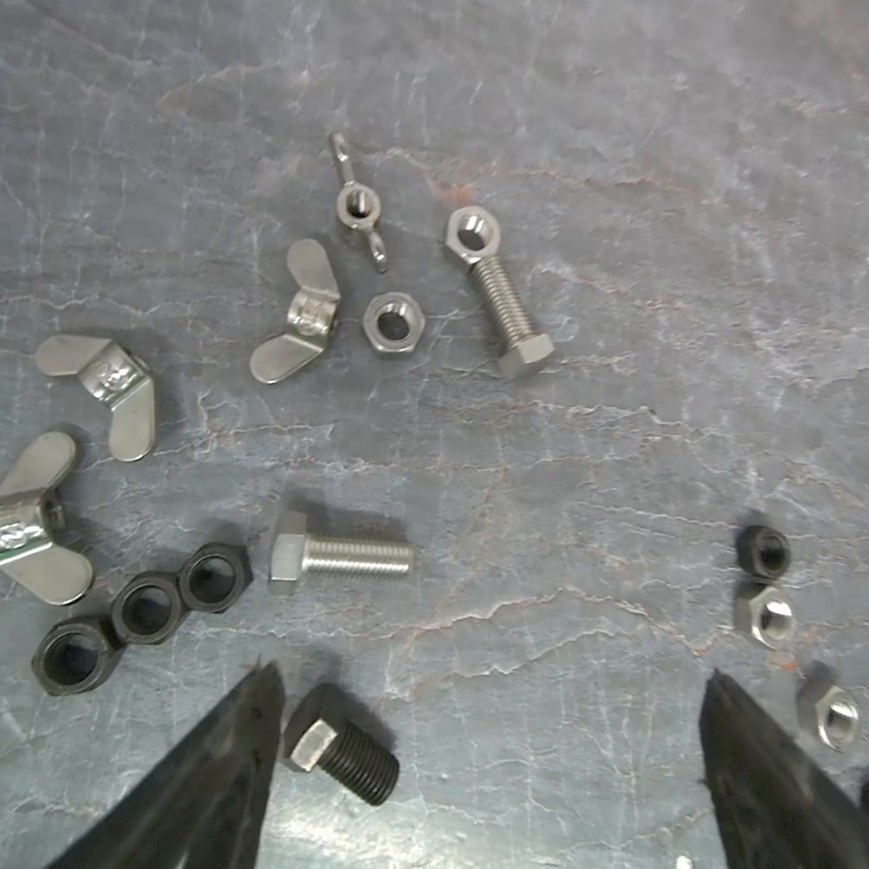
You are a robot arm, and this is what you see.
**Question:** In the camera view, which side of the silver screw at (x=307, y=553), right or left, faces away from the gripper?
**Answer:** Left

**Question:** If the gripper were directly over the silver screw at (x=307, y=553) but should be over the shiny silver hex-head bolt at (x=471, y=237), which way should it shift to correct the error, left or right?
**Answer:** Right

